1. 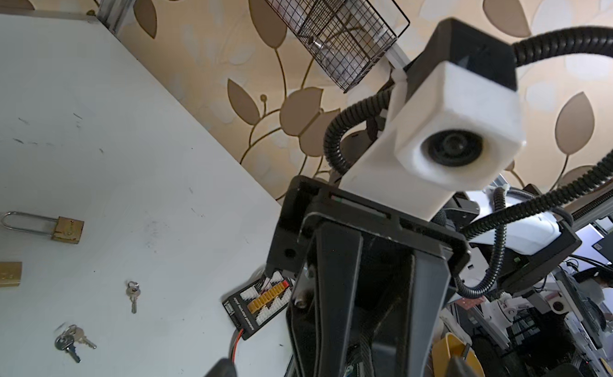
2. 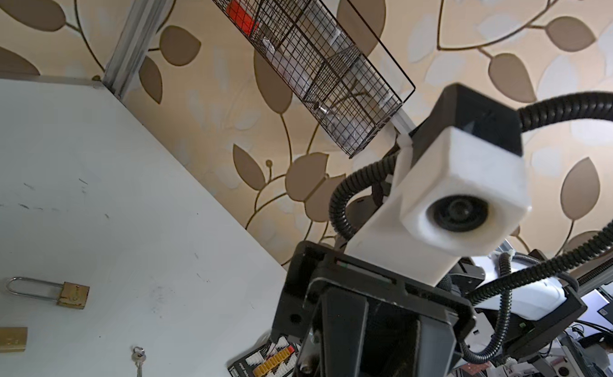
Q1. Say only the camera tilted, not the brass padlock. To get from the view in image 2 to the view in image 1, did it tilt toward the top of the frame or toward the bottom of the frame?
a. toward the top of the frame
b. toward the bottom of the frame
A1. b. toward the bottom of the frame

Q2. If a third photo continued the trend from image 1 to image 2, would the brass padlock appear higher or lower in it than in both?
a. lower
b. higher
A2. a. lower

